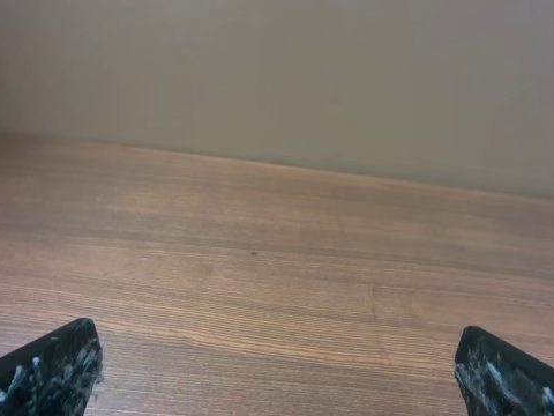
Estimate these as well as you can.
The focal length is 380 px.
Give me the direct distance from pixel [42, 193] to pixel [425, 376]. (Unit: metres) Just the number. 0.476
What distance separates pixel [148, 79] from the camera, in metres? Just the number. 0.586
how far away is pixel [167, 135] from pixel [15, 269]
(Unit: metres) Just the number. 0.336
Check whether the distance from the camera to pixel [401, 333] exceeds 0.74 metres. no
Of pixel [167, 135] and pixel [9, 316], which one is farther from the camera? pixel [167, 135]
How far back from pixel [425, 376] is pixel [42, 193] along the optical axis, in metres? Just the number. 0.181
